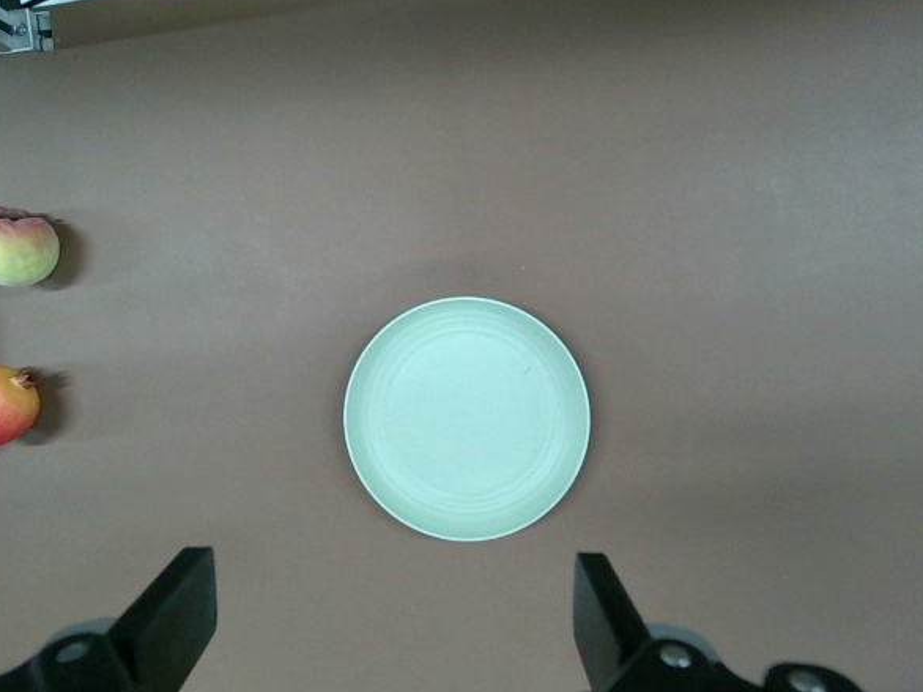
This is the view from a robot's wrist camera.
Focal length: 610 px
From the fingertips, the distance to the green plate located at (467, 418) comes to 42 centimeters.
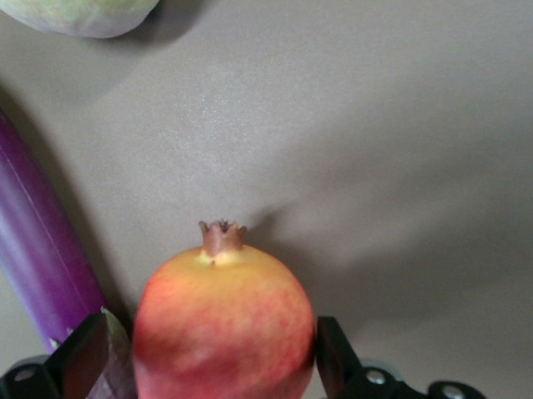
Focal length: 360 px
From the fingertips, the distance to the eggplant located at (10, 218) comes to 11 centimeters.
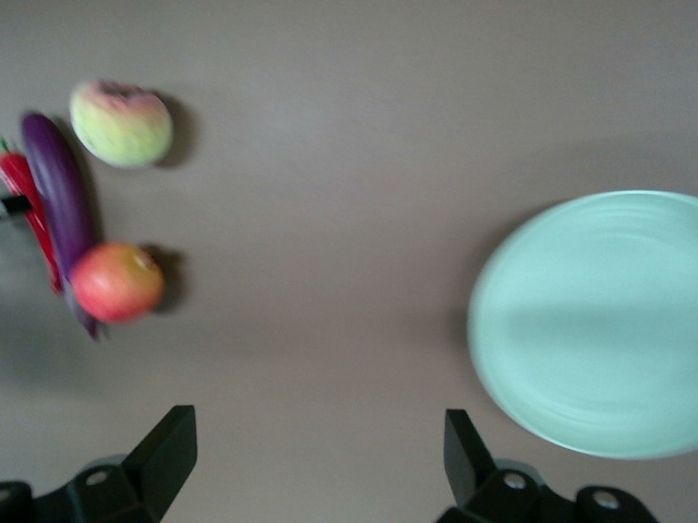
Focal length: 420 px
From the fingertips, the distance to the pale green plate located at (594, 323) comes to 29 centimeters.
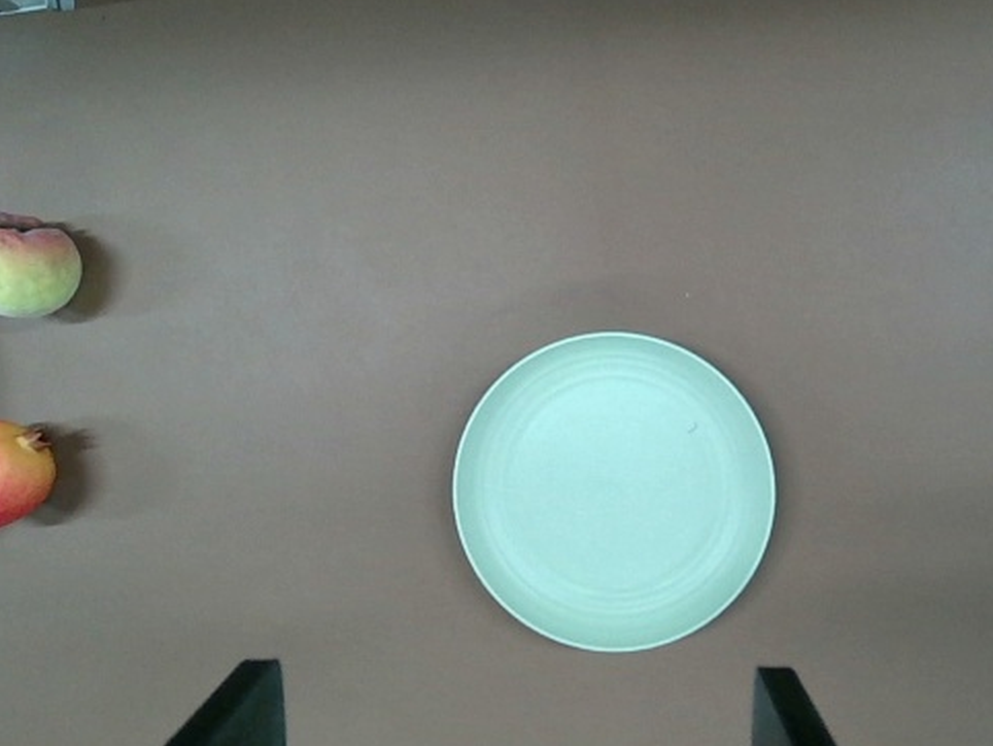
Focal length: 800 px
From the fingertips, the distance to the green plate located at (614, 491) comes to 42 centimeters.
